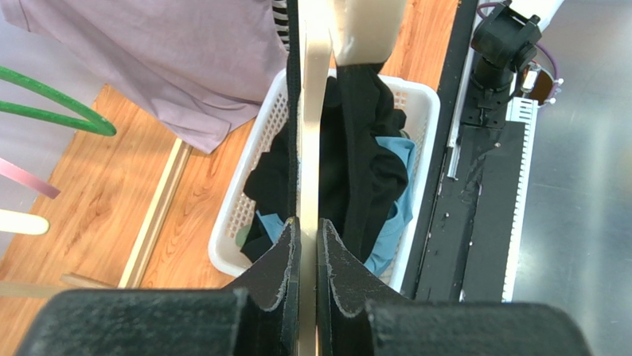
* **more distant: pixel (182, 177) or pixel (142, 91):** Pixel (182, 177).
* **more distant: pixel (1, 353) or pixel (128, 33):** Pixel (1, 353).
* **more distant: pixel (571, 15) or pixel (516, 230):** Pixel (571, 15).
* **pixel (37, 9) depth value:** 0.416 metres.
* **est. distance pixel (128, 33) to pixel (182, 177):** 0.266 metres.
